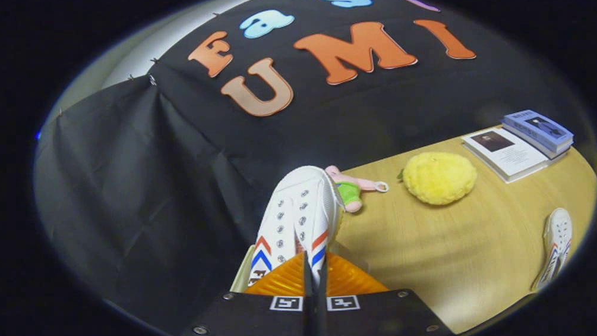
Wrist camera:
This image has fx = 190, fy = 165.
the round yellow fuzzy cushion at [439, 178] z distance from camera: 0.312 m
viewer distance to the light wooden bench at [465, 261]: 0.200 m
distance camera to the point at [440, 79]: 0.490 m
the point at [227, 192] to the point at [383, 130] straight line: 0.830 m
